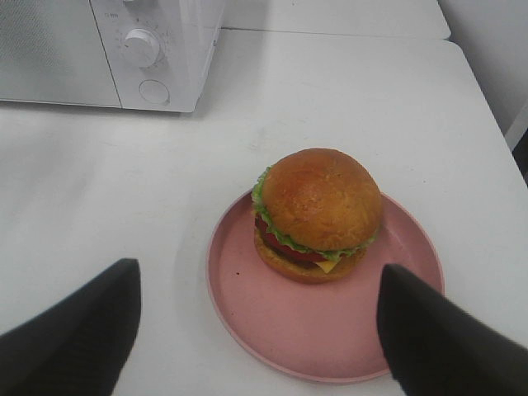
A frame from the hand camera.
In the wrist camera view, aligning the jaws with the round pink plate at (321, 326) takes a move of 5 cm to the right and 16 cm down.
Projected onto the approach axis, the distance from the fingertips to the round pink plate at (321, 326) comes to 18 cm.
